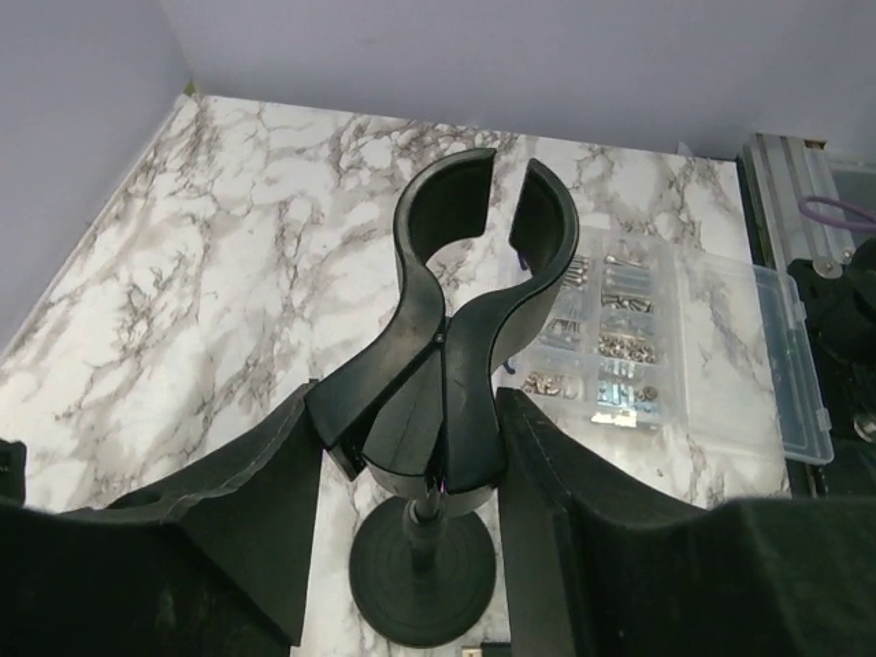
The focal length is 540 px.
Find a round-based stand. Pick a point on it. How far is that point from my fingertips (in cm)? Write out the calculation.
Where the fingertips would meet: at (418, 402), depth ≈ 14.9 cm
Round-based stand: at (418, 601), depth ≈ 37.6 cm
Forward = object depth − fingertip depth = 37.6 − 14.9 = 22.7 cm
Right of the fingertips ≈ -1.0 cm
Down from the fingertips ≈ 16.9 cm
Straight-line distance = √(forward² + right² + down²) = √(22.7² + (-1.0)² + 16.9²) = 28.3 cm
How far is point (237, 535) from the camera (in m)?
0.07
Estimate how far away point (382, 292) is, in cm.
53.8
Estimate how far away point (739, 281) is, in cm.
55.4
